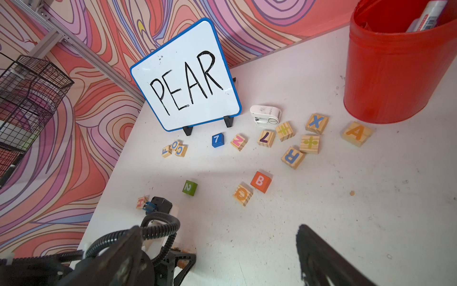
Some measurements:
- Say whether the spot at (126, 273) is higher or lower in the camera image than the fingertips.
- Lower
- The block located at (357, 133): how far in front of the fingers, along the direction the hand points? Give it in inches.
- 7.5 inches
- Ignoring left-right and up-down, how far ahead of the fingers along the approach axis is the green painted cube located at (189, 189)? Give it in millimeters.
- 251 millimeters
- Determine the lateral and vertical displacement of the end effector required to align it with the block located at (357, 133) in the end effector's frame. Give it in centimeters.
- Right by 23.3 centimeters / down by 2.1 centimeters
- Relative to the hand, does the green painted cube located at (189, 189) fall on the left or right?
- Left
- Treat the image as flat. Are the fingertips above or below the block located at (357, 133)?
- Below
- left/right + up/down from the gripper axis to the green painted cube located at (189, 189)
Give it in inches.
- Left by 3.2 inches / down by 7.5 inches
